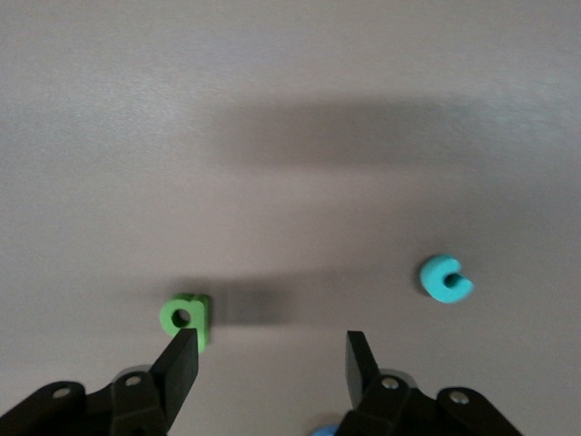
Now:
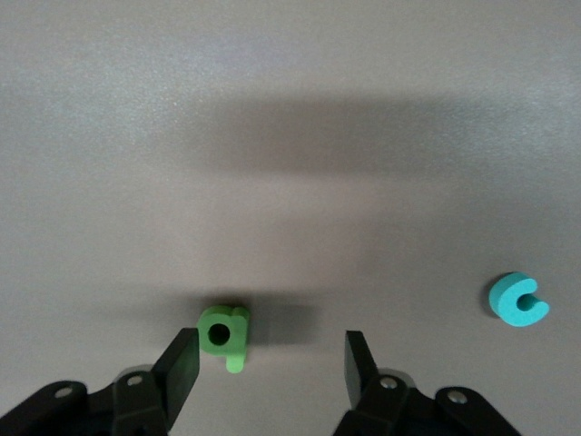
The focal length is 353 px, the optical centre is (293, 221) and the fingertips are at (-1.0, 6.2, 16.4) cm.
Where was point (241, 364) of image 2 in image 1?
[203, 344]
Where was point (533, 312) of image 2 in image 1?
[459, 290]
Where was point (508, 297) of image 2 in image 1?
[437, 276]
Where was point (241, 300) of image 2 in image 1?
[209, 286]
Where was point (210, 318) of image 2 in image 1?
[172, 304]
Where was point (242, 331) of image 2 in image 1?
[202, 315]
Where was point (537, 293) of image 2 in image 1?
[462, 272]
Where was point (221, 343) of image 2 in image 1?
[183, 325]
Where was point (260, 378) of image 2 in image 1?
[223, 356]
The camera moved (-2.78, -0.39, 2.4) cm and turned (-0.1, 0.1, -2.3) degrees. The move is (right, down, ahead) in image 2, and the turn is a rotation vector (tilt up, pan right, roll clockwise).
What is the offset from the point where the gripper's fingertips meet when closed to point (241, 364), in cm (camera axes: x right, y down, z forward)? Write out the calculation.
Same point in image 1: (203, 344)
Lens distortion: small
Without the rotation = (203, 344) rotated by (0.1, -0.1, 2.3) degrees = (198, 340)
Disparity in x = 198 − 241 = -43 px
Pixels from centre = 198 − 293 = -95 px
Depth = (focal length × move right − pixels from centre × move ahead) / disparity = (353 × (-2.78) − (-95) × 2.4) / (-43) = (-981.34 − (-228)) / (-43) = -753.34 / (-43) = 17.5 cm
Right of the camera = (x − centre x) × depth / focal length = (241 − 293) × 17.5 / 353 = -2.6 cm
Down from the camera = (y − centre y) × depth / focal length = (364 − 221) × 17.5 / 353 = 7.1 cm
Offset = (right, down, depth) − fingertips = (-2.6, 7.1, 17.5) − (-1.0, 6.2, 16.4) = (-1.6, 0.9, 1.1) cm
Would closing now pinch that exact spot? maybe
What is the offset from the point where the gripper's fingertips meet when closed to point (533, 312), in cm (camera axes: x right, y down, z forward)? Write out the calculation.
Same point in image 1: (459, 290)
Lens distortion: small
Without the rotation = (459, 290) rotated by (0.1, -0.1, 2.3) degrees = (455, 296)
Disparity in x = 455 − 533 = -78 px
Pixels from centre = 455 − 293 = 162 px
Depth = (focal length × move right − pixels from centre × move ahead) / disparity = (353 × (-2.78) − 162 × 2.4) / (-78) = (-981.34 − 388.8) / (-78) = -1370.14 / (-78) = 17.6 cm
Right of the camera = (x − centre x) × depth / focal length = (533 − 293) × 17.6 / 353 = 12.0 cm
Down from the camera = (y − centre y) × depth / focal length = (312 − 221) × 17.6 / 353 = 4.5 cm
Offset = (right, down, depth) − fingertips = (12.0, 4.5, 17.6) − (-1.0, 6.2, 16.4) = (13.0, -1.7, 1.2) cm
Would closing now pinch that exact spot? no
